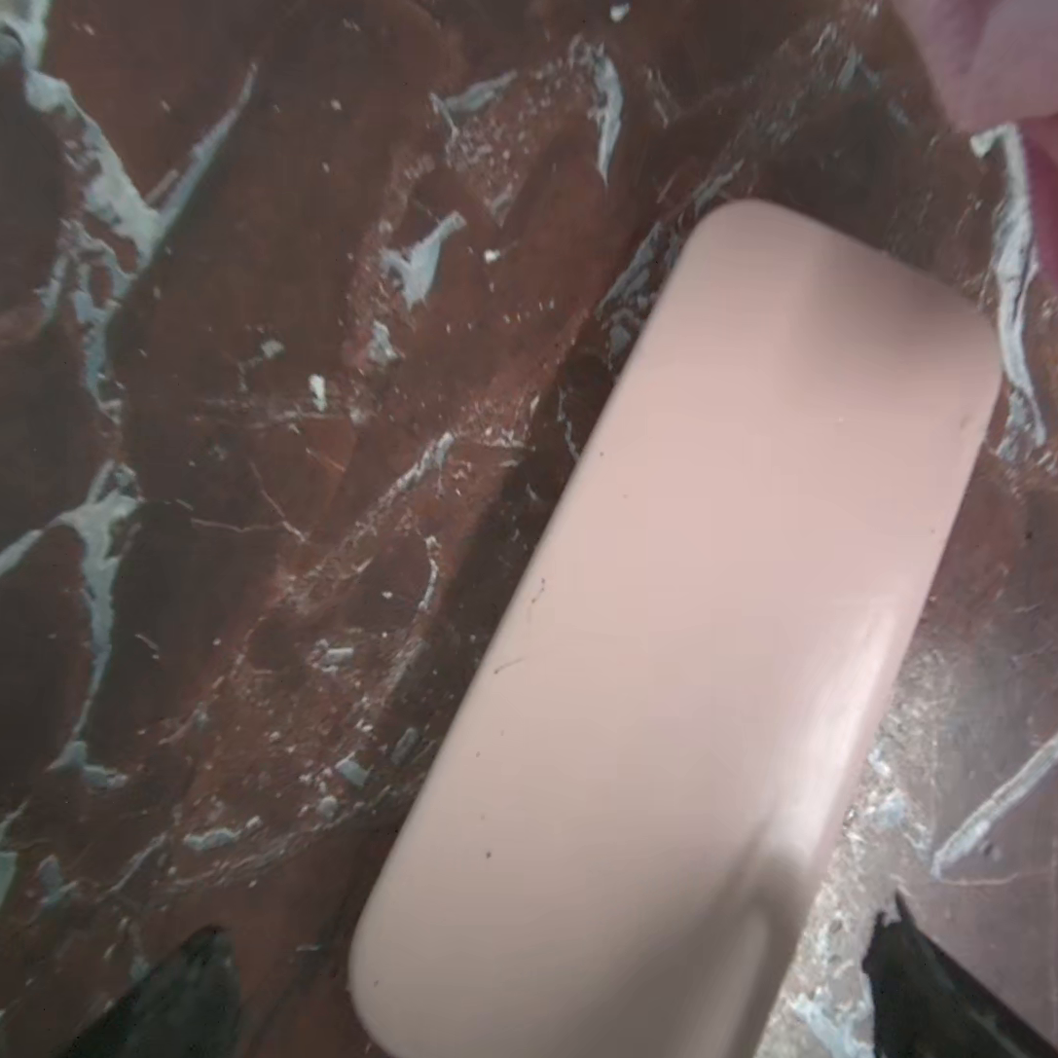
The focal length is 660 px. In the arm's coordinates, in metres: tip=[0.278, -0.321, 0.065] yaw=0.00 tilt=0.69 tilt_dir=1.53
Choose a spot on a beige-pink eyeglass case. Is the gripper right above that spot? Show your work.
Beige-pink eyeglass case: pixel (590, 902)
Going straight down, the gripper lands at: (550, 924)
Error right in the picture ≈ 0.006 m
Error up in the picture ≈ 0.003 m
Picture right, in the arm's axes = (cos(yaw), sin(yaw)) = (cos(0.00), sin(0.00)) = (1.000, 0.000)
Picture up, in the arm's axes = (-sin(yaw), cos(yaw)) = (0.000, 1.000)
Move = error right × picture right + error up × picture up = 0.006 × (1.000, 0.000) + 0.003 × (0.000, 1.000) = (0.006, 0.003) m
New position = tip + move = (0.278, -0.321) + (0.006, 0.003) = (0.284, -0.318) m
Distance to move = √(0.006² + 0.003²) = 0.007 m
Lined up (within 0.02 m)? 0.007 < 0.02, so yes
